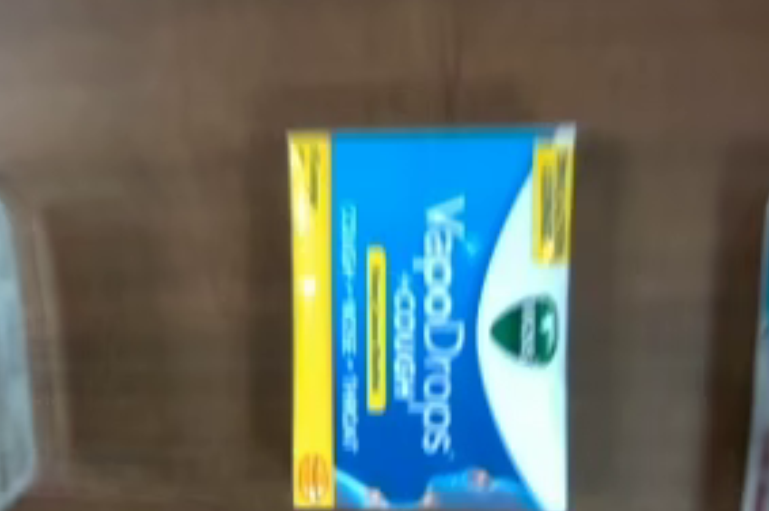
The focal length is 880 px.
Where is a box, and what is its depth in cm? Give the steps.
Location: (430, 207)
Opposite edges: (430, 131), (430, 509)
Size in the image = 509 - 131 = 378 px
Real size ≈ 10.9 cm
Depth = focal length × real size / size in the image = 880 × 10.9 / 378 = 25.4 cm
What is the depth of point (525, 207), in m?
0.245
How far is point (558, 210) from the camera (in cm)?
24.4
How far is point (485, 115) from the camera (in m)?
0.272
